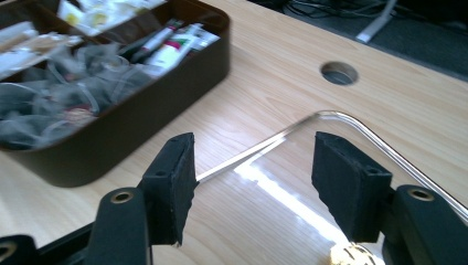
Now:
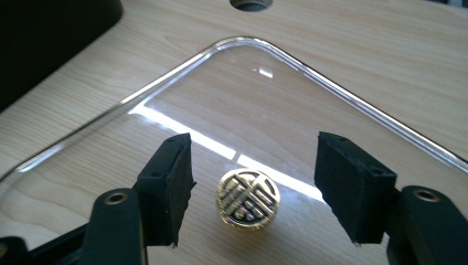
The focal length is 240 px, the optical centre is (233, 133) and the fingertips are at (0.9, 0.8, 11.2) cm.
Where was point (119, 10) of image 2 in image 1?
[227, 67]
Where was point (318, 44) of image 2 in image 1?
[401, 127]
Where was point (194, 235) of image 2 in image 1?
out of view
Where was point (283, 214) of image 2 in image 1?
out of view
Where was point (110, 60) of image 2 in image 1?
[223, 112]
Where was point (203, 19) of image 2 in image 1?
[299, 86]
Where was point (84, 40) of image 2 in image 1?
[202, 92]
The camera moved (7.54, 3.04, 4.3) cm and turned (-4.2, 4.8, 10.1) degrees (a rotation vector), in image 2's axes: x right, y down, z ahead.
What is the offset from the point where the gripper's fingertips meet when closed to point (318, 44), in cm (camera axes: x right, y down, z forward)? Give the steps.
Match in image 1: (401, 127)
Lens distortion: small
Corrected for the turn = (401, 127) rotated by (4.2, -4.8, -10.1) degrees = (369, 84)
Disparity in x = 369 − 318 = 51 px
Pixels from centre = 369 − 233 = 136 px
Depth = (focal length × move right − pixels from centre × move ahead) / disparity = (240 × 7.54 − 136 × 4.3) / 51 = (1809.6 − 584.8) / 51 = 1224.8 / 51 = 24.0 cm
Right of the camera = (x − centre x) × depth / focal length = (318 − 233) × 24.0 / 240 = 8.5 cm
Down from the camera = (y − centre y) × depth / focal length = (44 − 133) × 24.0 / 240 = -8.9 cm
From the fingertips = (right, down, depth) − fingertips = (8.5, -8.9, 24.0) − (0.9, 0.8, 11.2) = (7.6, -9.7, 12.8) cm
If I closed now, would that point be between the fingertips? no
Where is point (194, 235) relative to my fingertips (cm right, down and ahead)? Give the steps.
Match in image 1: out of view, so can't triangulate
Estimated depth ≈ 14.2 cm
Right of the camera = (x − centre x) × depth / focal length = (194 − 233) × 14.2 / 240 = -2.3 cm
Down from the camera = (y − centre y) × depth / focal length = (235 − 133) × 14.2 / 240 = 6.0 cm
From the fingertips = (right, down, depth) − fingertips = (-2.3, 6.0, 14.2) − (0.9, 0.8, 11.2) = (-3.2, 5.2, 3.0) cm
If I closed now, would that point be between the fingertips? no
